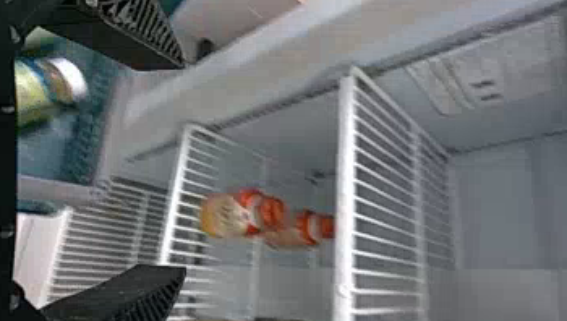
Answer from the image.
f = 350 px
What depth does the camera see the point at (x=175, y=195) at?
0.517 m
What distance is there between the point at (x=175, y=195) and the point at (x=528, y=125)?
0.511 m
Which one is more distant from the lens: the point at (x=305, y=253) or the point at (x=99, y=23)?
The point at (x=305, y=253)
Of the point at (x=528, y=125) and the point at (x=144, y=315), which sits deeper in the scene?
The point at (x=528, y=125)
